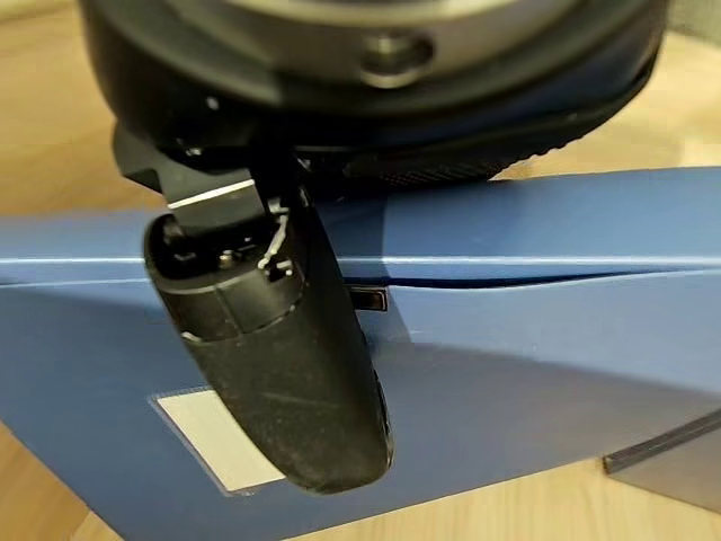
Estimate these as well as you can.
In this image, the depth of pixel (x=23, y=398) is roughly 13.5 centimeters.
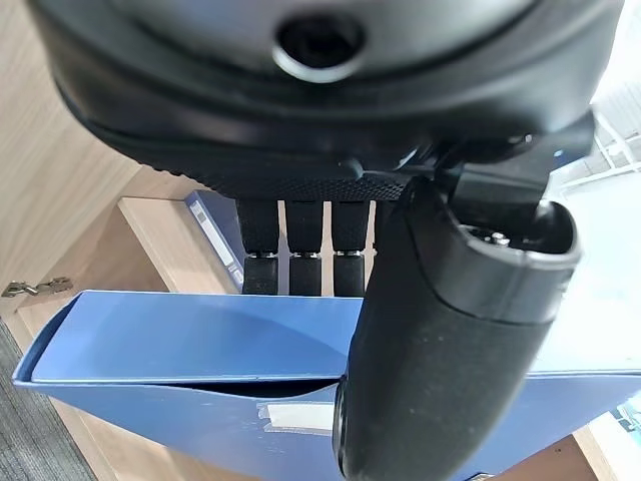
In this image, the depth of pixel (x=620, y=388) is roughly 12.9 centimeters.
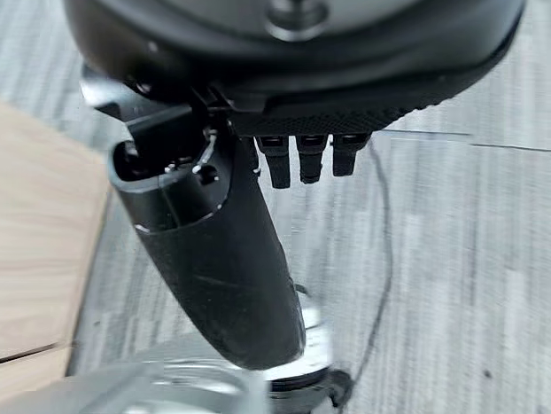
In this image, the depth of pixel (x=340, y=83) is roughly 5.2 centimeters.
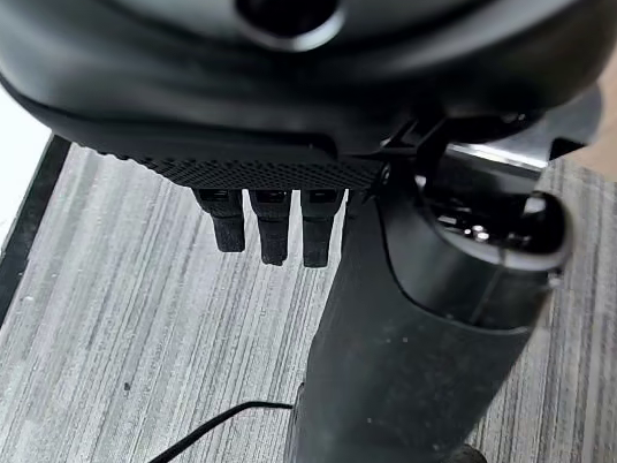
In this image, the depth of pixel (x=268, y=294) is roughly 52.6 centimeters.
